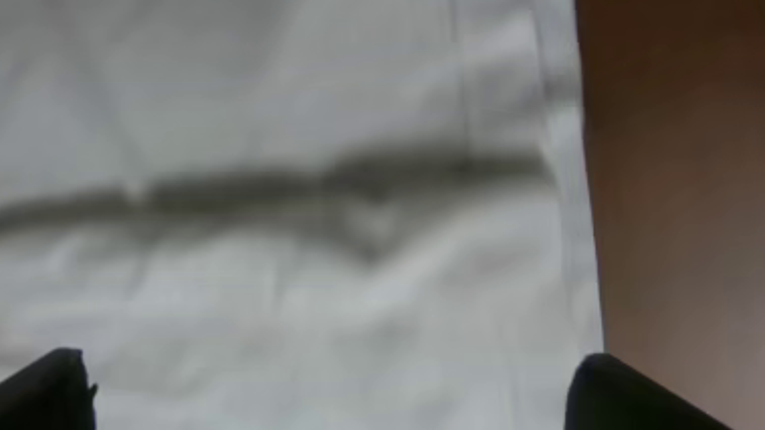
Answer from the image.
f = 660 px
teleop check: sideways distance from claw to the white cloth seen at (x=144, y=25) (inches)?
left: 2.6
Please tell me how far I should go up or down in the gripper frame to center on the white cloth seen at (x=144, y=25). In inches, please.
up: 0.5
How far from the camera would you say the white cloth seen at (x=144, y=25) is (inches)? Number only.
9.2
